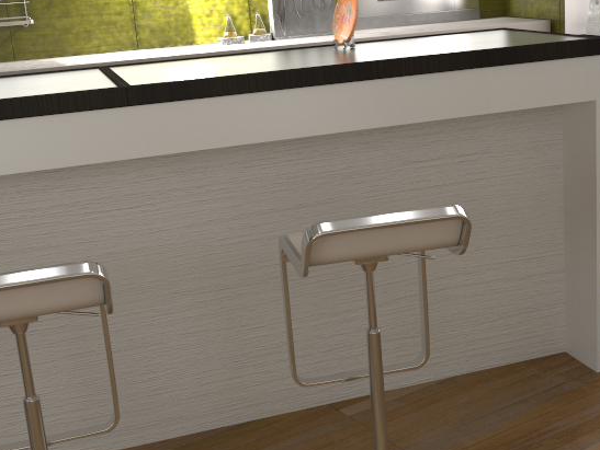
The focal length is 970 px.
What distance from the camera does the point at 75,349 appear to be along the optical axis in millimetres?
2950

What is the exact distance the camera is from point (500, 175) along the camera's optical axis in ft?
10.6

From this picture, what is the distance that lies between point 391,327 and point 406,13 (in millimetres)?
1995

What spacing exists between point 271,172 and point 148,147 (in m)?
0.46

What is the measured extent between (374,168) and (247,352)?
0.71 m

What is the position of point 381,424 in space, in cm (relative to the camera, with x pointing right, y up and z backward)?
(22, -53, -257)

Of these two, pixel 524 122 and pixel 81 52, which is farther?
pixel 81 52

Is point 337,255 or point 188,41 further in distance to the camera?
point 188,41

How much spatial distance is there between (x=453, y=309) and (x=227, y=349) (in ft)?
2.56

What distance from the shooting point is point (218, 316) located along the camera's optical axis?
305cm

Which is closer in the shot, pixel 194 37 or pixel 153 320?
pixel 153 320

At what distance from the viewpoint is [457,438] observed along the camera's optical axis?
2.92 m

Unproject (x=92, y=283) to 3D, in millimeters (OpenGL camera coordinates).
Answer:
(-433, -122, -2079)

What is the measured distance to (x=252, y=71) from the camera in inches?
109

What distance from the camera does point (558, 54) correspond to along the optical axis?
9.64ft

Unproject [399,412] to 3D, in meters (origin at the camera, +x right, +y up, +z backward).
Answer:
(0.32, -0.60, -3.13)

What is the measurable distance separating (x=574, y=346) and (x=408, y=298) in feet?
2.16

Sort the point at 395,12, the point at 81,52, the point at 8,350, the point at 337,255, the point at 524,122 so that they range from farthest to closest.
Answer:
the point at 395,12 > the point at 81,52 > the point at 524,122 > the point at 8,350 > the point at 337,255

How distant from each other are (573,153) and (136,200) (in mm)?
1435

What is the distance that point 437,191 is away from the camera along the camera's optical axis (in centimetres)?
316

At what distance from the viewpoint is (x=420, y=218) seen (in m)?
2.21

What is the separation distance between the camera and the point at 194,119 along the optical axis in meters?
2.68

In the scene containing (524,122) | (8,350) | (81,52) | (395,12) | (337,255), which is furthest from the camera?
(395,12)
